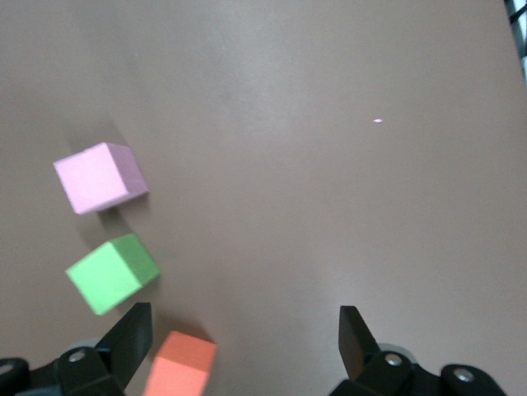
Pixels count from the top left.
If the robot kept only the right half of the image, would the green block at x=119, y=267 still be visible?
no
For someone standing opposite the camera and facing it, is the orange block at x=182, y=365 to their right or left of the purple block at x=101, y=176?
left
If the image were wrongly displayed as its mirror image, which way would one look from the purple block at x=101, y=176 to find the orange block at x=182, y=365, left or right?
left
